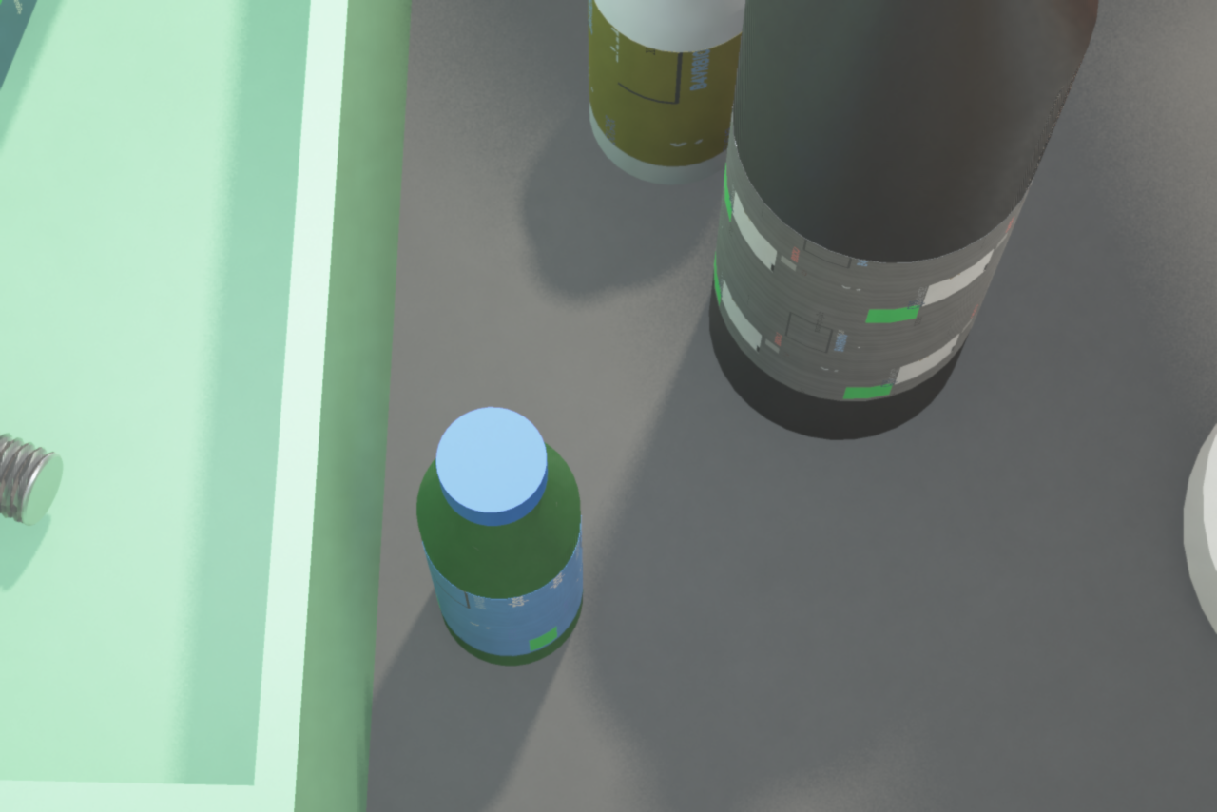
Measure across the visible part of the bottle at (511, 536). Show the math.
Physical size ≈ 4.6 cm
Edges: (421, 539), (581, 534)
Apparent size = √((581 − 421)² + (539 − 534)²) = 160 px
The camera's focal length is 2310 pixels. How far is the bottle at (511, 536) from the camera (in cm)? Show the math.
Depth = focal length × physical size / apparent size = 2310 × 4.6 / 160 = 66.4 cm
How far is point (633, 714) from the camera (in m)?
0.755
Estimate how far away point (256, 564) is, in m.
0.768
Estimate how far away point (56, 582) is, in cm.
76.6
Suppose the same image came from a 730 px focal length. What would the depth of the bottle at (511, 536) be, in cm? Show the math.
Depth = focal length × physical size / apparent size = 730 × 4.6 / 160 = 21.0 cm
